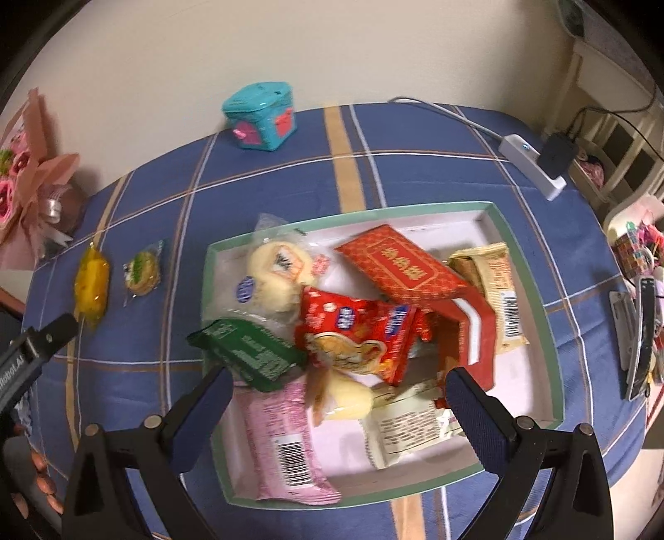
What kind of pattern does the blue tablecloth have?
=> Crossing stripes, like a plaid
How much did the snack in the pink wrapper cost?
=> Can't tell from the photo
If you measured straight from the red box near (403, 266) to pixel (305, 364) with a ruler, what would you get? Roughly is fine.
=> 10 centimeters
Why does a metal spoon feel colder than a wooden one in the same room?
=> Metal conducts heat away from your hand faster than wood does.
Please report the distance between the lens and the green pack near (249, 353). Roughly is fine.
=> 17 centimeters
How far back from the lens is the green-rimmed white tray near (504, 230)? Roughly is fine.
=> 21 centimeters
Between the green pack near (249, 353) and the red bag near (357, 337), how far is it? Roughly is fine.
=> 8 centimeters
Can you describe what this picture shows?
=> A gripper reaches over a green-rimmed tray of packaged snacks on a table with a blue cloth, with a power strip and a small teal container nearby.
